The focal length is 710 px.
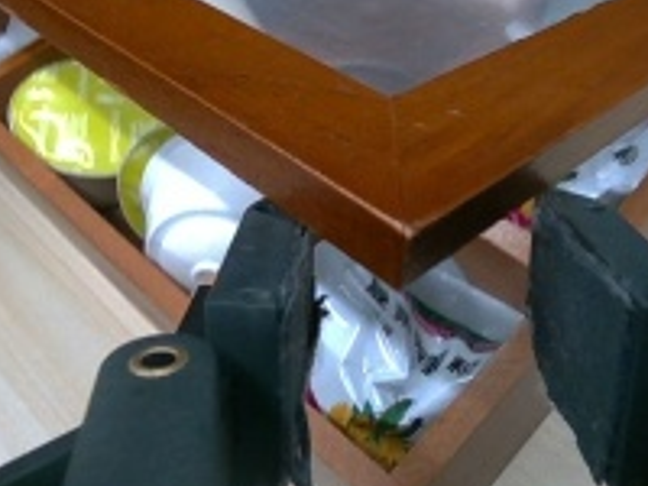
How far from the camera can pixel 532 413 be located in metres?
0.168

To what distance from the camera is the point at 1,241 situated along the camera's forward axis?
259 mm

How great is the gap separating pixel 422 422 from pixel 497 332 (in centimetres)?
3.1

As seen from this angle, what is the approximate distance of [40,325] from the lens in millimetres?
234

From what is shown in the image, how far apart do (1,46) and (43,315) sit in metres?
0.111

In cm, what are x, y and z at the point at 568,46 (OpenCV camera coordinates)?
(4.5, -3.6, 12.5)

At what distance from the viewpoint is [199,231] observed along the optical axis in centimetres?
18.3

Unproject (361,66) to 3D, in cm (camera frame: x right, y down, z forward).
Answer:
(0.8, -3.5, 13.9)

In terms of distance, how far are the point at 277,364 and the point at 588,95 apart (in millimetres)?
65

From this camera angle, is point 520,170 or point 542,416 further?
point 542,416

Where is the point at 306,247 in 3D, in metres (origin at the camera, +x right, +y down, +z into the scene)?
(-0.002, 0.000, 0.086)

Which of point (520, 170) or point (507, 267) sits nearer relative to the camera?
point (520, 170)

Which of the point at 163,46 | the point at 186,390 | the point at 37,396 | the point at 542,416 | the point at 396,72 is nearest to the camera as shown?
the point at 186,390

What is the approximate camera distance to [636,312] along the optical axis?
70mm

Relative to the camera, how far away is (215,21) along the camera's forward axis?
125 mm

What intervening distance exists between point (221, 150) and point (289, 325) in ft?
0.108

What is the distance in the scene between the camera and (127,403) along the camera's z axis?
6.5cm

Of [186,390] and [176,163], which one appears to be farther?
[176,163]

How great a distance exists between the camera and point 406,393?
160mm

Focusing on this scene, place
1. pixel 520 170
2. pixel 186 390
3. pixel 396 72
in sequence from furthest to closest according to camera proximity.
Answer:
pixel 396 72 > pixel 520 170 > pixel 186 390

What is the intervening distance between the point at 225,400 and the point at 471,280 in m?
0.114

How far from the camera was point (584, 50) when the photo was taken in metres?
0.124

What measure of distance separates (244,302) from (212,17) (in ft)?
0.237
